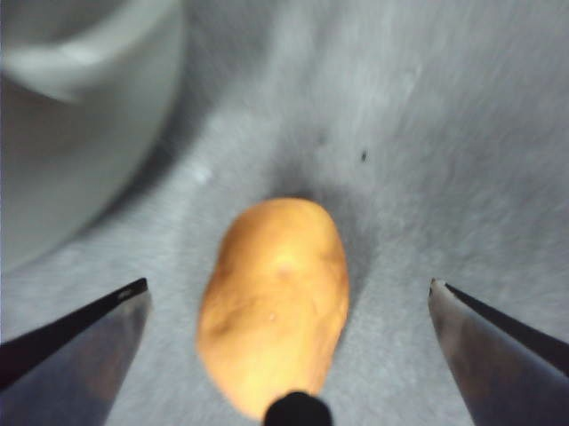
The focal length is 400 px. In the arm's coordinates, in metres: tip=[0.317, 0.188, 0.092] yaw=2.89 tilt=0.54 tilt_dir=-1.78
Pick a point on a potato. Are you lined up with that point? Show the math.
Potato: pixel (276, 297)
Going straight down, the gripper lands at: (291, 288)
Gap right in the picture: about -0.005 m
Gap up in the picture: about -0.003 m
Picture right, in the arm's axes = (cos(yaw), sin(yaw)) = (cos(2.89), sin(2.89)) = (-0.969, 0.249)
Picture up, in the arm's axes = (-sin(yaw), cos(yaw)) = (-0.249, -0.969)
Move = gap right * picture right + gap up * picture up = -0.005 * (-0.969, 0.249) + (-0.003) * (-0.249, -0.969) = (0.006, 0.002) m
Goal = tip + move = (0.317, 0.188) + (0.006, 0.002) = (0.323, 0.190) m
Distance to move = sqrt(0.006^2 + 0.002^2) = 0.006 m
Lined up (within 0.02 m)? 0.006 < 0.02, so yes
